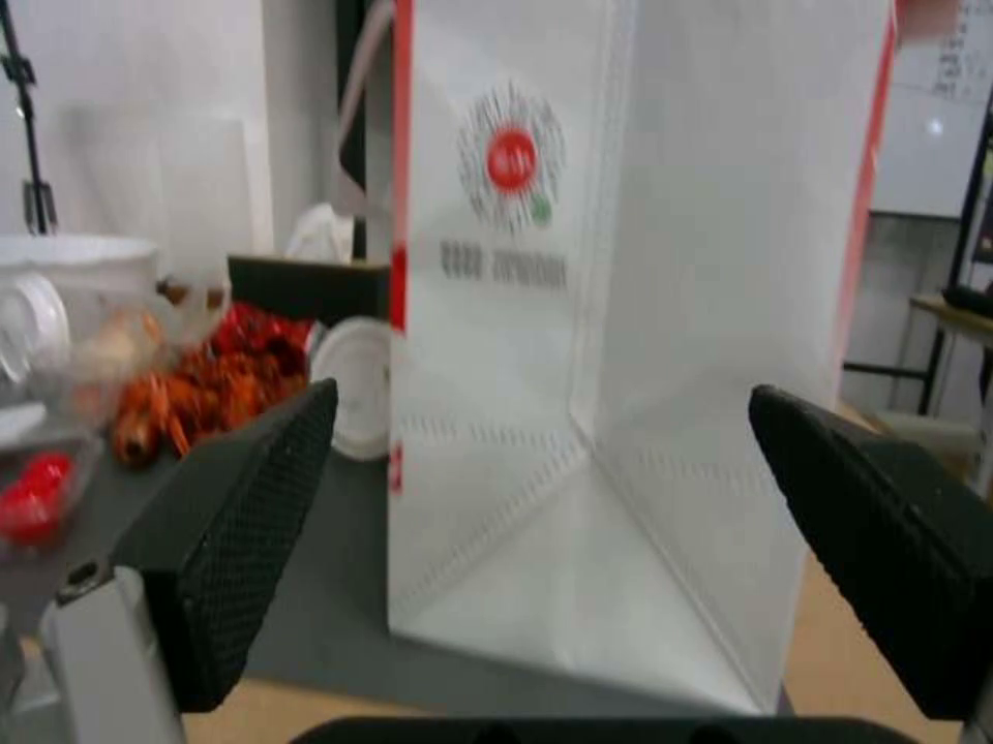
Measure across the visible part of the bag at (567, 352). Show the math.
Actual size ≈ 18.0 cm
Edges: (392, 350), (839, 356)
Apparent size = √((839 - 392)² + (356 - 350)²) = 447 px
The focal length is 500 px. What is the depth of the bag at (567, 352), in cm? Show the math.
Depth = focal length × actual size / apparent size = 500 × 18.0 / 447 = 20.1 cm
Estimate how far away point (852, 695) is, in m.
0.228
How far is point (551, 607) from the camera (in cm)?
23.3
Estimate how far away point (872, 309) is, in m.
2.689
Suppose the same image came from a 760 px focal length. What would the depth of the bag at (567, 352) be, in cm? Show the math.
Depth = focal length × actual size / apparent size = 760 × 18.0 / 447 = 30.6 cm
